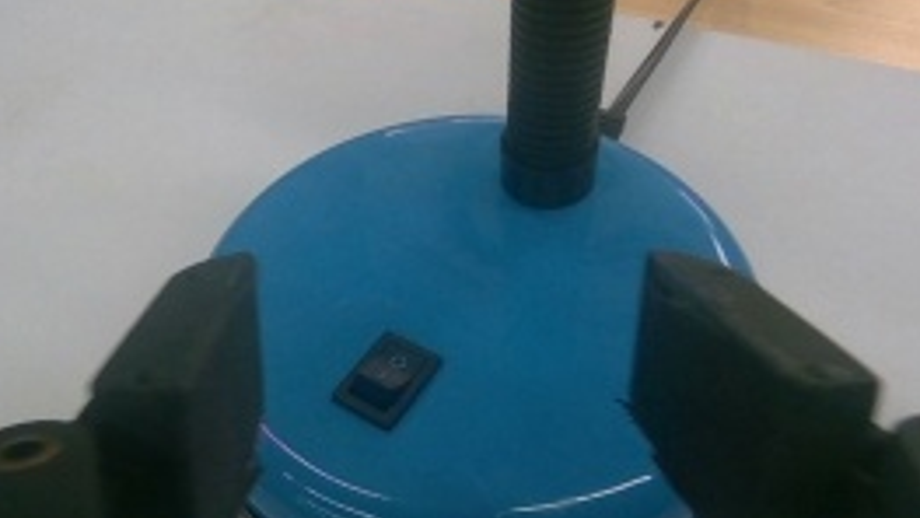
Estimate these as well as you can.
Question: how wide is the black rocker switch, more than 3 centimetres? Answer yes or no.
Answer: no

Question: Where along the depth axis is the black rocker switch, counting from the camera? No need to be exact. Spell it out.
Answer: sixteen centimetres

